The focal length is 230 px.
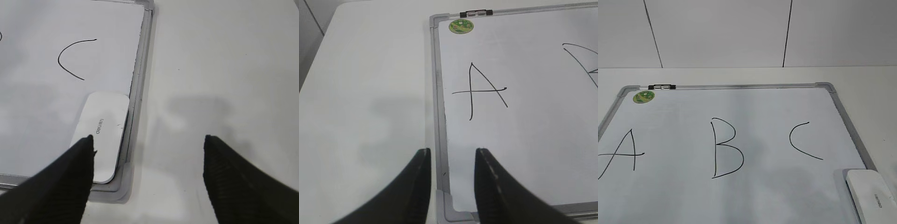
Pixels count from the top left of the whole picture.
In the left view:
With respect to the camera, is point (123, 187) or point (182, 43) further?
point (182, 43)

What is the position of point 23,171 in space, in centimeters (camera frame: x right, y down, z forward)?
(-16.9, 9.1, 30.7)

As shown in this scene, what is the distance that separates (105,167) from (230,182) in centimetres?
22.5

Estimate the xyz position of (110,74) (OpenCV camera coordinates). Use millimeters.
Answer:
(-72, -53, 413)

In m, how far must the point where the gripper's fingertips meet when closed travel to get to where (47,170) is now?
0.05

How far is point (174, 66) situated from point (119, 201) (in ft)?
0.85

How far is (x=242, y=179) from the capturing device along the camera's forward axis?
0.08m

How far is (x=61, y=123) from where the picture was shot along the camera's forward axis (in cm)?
35.1

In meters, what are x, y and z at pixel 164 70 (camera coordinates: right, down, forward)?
(0.026, -0.062, 0.431)

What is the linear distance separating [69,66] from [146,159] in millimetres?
225

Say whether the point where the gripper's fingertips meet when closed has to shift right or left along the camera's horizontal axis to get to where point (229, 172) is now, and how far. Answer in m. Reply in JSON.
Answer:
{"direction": "right", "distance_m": 0.031}

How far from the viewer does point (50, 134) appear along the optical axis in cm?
34.0

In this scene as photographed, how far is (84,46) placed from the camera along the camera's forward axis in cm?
45.2

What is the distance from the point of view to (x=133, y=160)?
329 mm

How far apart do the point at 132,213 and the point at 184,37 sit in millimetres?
354

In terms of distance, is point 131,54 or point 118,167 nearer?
point 118,167

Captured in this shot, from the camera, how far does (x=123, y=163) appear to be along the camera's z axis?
1.033 ft

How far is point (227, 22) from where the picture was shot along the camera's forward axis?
0.52 meters

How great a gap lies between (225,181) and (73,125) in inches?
11.75

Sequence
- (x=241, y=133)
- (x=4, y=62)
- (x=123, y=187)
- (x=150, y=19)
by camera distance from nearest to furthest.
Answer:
1. (x=123, y=187)
2. (x=241, y=133)
3. (x=4, y=62)
4. (x=150, y=19)

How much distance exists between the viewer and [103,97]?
0.35 metres

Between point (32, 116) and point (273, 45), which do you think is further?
point (273, 45)

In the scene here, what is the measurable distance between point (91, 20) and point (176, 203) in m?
0.40

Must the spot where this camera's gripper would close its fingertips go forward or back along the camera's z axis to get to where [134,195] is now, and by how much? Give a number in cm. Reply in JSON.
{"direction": "forward", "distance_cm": 18.2}

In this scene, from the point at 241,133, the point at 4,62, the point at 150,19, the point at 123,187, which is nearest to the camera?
the point at 123,187

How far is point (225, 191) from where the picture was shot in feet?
0.30

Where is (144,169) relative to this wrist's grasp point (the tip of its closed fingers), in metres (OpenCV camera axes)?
(-0.008, 0.068, 0.204)
